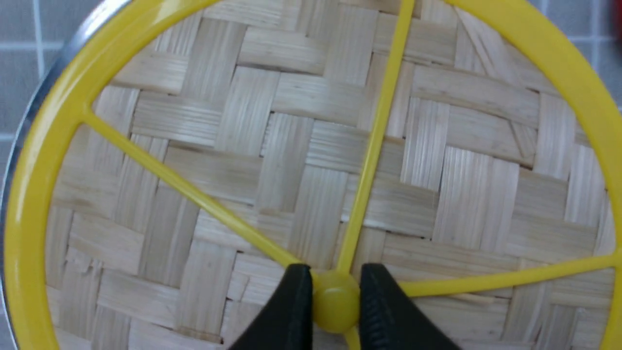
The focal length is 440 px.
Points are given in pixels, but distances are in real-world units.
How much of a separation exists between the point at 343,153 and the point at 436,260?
0.139 feet

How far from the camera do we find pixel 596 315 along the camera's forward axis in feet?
0.451

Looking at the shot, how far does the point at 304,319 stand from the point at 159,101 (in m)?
0.084

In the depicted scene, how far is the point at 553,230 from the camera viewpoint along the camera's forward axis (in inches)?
5.41

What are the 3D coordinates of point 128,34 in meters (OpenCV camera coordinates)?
(-0.060, -0.047, 0.139)

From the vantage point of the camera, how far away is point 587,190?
13.9cm

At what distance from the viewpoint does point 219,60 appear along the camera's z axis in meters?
0.136

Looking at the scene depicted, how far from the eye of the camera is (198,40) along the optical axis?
0.138 metres

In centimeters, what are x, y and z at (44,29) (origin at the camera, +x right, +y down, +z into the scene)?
(-14.9, -8.3, 23.9)

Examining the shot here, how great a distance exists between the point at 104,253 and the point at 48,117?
4.6 centimetres

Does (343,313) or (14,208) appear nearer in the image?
(343,313)

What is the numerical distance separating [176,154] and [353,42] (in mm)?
64

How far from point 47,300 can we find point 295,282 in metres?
0.090

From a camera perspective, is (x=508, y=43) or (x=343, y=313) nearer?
(x=343, y=313)

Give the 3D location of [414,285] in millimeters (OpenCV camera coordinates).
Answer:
(28, 30, 130)

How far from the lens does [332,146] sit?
13.2cm

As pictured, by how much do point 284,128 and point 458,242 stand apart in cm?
6.3

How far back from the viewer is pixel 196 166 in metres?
0.135

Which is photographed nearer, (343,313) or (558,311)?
(343,313)

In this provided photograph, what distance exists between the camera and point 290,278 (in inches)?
4.11

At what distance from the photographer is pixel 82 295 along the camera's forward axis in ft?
0.453
